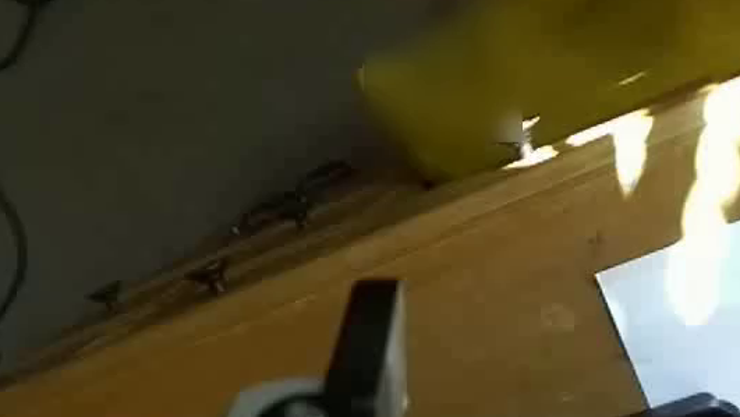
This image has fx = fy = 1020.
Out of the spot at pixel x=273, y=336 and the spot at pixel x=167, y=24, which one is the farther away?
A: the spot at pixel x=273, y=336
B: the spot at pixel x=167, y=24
B
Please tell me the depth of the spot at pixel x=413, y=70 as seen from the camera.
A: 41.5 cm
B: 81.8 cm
B
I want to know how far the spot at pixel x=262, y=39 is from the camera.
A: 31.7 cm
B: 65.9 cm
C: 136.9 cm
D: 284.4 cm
C
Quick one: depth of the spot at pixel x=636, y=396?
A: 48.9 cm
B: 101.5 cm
A
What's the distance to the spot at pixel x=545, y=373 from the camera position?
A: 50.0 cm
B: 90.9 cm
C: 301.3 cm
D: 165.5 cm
A
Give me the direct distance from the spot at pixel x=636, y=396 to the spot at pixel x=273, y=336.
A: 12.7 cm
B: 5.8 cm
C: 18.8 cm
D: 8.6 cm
C
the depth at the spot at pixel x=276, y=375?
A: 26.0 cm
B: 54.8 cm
B
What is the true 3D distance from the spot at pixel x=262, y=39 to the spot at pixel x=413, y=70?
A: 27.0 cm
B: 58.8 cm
B
